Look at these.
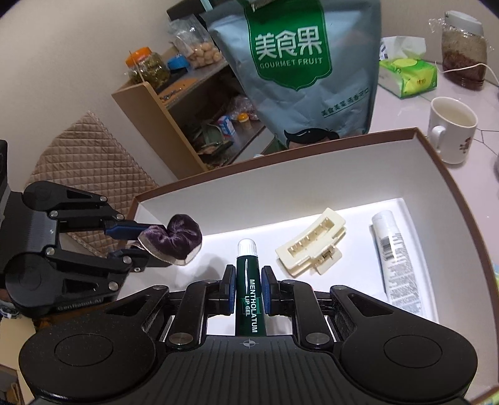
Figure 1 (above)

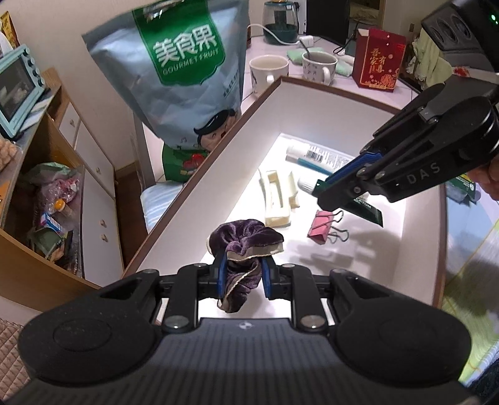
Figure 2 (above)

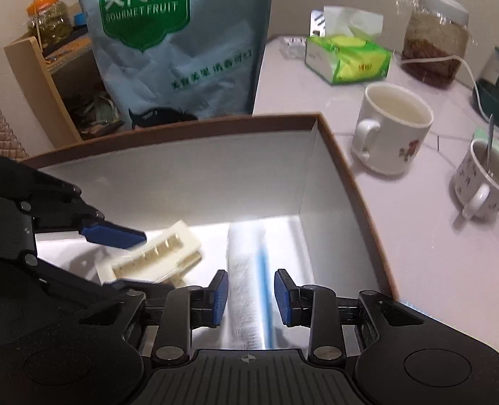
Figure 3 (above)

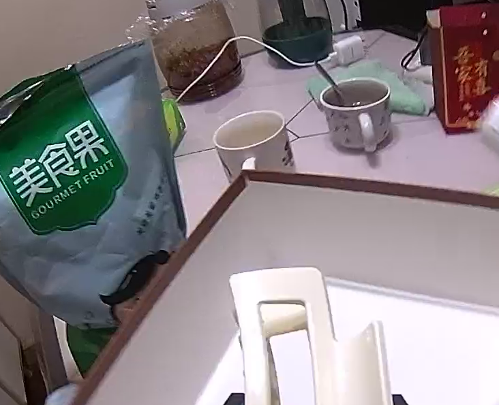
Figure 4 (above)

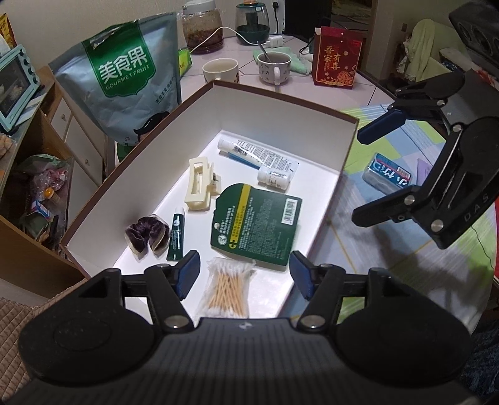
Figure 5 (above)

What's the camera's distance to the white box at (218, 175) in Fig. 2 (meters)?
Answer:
Looks like 0.251 m.
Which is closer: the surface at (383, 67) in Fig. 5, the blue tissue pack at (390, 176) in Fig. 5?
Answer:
The blue tissue pack at (390, 176) in Fig. 5, it seems.
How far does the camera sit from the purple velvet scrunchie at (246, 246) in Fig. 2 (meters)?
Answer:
That's 0.129 m.
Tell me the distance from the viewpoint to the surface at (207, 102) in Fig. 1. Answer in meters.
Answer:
Roughly 1.135 m from the viewpoint.
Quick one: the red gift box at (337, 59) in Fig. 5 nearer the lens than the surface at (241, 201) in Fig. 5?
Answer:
Nope.
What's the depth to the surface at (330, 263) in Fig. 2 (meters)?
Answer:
About 0.269 m from the camera.
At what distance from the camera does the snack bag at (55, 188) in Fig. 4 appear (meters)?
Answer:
About 0.341 m from the camera.
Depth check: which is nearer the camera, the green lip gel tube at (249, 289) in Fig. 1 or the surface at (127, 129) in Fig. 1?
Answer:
I'd say the green lip gel tube at (249, 289) in Fig. 1.
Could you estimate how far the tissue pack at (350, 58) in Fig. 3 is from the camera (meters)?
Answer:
0.386 m.
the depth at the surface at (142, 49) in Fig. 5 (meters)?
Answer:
The camera is 0.257 m from the surface at (142, 49) in Fig. 5.
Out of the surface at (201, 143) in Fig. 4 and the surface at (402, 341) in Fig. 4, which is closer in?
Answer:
The surface at (402, 341) in Fig. 4, it seems.
